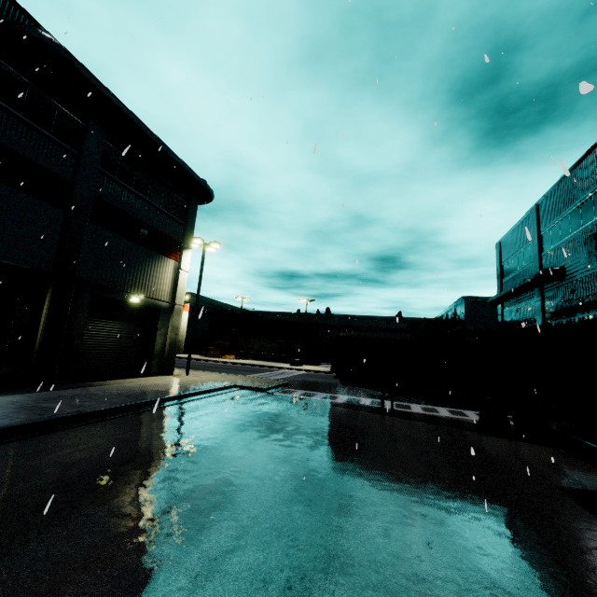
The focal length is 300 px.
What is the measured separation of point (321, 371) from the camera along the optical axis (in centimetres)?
3781

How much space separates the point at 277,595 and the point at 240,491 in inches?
98.9

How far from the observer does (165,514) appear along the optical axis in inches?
187

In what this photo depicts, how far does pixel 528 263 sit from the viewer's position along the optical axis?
2439 centimetres

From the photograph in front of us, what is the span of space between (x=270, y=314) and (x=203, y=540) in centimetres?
6752

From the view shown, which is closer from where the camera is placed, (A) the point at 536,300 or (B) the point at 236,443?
(B) the point at 236,443

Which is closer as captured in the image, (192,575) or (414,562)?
(192,575)

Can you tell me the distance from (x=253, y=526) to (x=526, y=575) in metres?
3.83

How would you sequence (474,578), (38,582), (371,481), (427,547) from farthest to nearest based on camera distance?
(371,481) → (427,547) → (474,578) → (38,582)

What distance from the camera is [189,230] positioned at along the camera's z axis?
22.2 meters

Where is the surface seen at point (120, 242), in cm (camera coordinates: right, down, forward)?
(-998, -312, 1677)

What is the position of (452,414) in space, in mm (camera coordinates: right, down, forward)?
(8158, 6137, 15773)

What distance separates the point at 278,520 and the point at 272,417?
7.17 metres

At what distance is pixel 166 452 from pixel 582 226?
2421cm

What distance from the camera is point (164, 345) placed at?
20.3m

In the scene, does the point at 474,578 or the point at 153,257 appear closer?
the point at 474,578

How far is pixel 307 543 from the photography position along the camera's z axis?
4324 millimetres

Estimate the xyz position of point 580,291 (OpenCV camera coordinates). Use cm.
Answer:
(1671, -41, 1767)

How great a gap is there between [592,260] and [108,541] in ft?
75.5

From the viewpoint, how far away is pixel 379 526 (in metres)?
4.89

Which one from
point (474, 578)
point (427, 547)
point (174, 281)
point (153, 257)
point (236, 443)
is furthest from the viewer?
point (174, 281)

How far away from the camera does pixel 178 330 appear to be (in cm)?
2131

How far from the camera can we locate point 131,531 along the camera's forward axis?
14.0 feet
